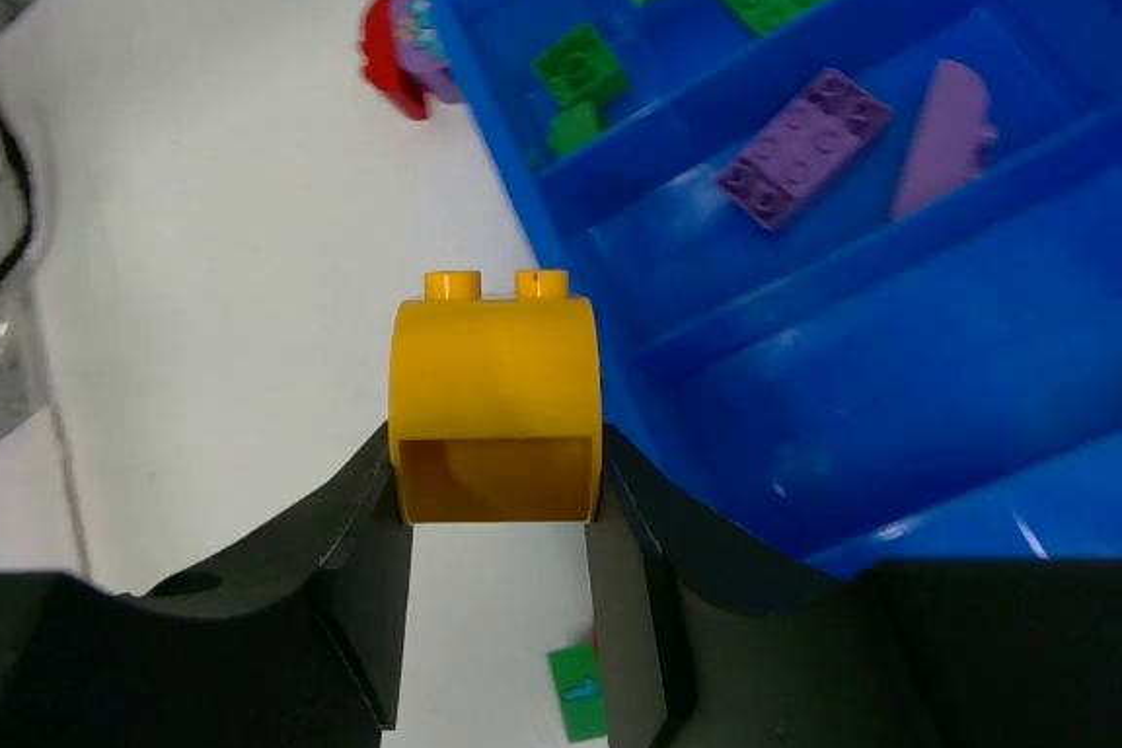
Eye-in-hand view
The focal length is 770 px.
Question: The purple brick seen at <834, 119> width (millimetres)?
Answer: roughly 33 mm

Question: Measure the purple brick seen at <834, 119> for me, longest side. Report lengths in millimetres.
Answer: 62 mm, roughly.

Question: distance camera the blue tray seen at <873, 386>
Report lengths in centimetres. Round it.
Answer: Around 28 cm.

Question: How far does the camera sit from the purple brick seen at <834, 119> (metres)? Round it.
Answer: 0.29 m, roughly.

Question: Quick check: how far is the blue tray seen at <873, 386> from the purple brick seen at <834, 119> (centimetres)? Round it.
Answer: Somewhere around 10 cm.

